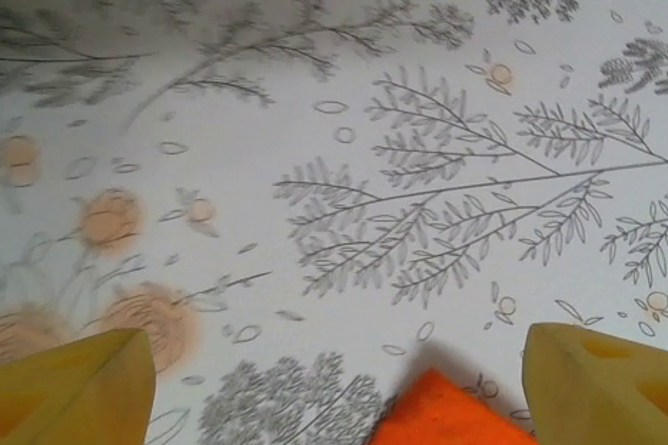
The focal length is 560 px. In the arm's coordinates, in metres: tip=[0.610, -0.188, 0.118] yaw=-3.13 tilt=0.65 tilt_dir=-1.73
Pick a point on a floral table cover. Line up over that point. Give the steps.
Floral table cover: at (328, 159)
Spot straight below the gripper: (301, 303)
Gap right in the picture: about 0.009 m
Gap up in the picture: about 0.048 m
Picture right, in the arm's axes = (cos(yaw), sin(yaw)) = (cos(-3.13), sin(-3.13)) = (-1.000, -0.012)
Picture up, in the arm's axes = (-sin(yaw), cos(yaw)) = (0.012, -1.000)
Move = gap right * picture right + gap up * picture up = 0.009 * (-1.000, -0.012) + 0.048 * (0.012, -1.000) = (-0.008, -0.048) m
New position = tip + move = (0.610, -0.188) + (-0.008, -0.048) = (0.602, -0.236) m
Length of the move = sqrt((-0.008)^2 + (-0.048)^2) = 0.049 m
Already lined up (within 0.02 m)? 0.049 >= 0.02, so no
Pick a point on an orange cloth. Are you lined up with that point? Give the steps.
Orange cloth: at (442, 439)
Spot straight below the gripper: (301, 303)
Gap right in the picture: about 0.045 m
Gap up in the picture: about -0.044 m
Picture right, in the arm's axes = (cos(yaw), sin(yaw)) = (cos(-3.13), sin(-3.13)) = (-1.000, -0.012)
Picture up, in the arm's axes = (-sin(yaw), cos(yaw)) = (0.012, -1.000)
Move = gap right * picture right + gap up * picture up = 0.045 * (-1.000, -0.012) + (-0.044) * (0.012, -1.000) = (-0.046, 0.043) m
New position = tip + move = (0.610, -0.188) + (-0.046, 0.043) = (0.564, -0.145) m
Length of the move = sqrt((-0.046)^2 + 0.043^2) = 0.063 m
Lined up (within 0.02 m)? 0.063 >= 0.02, so no
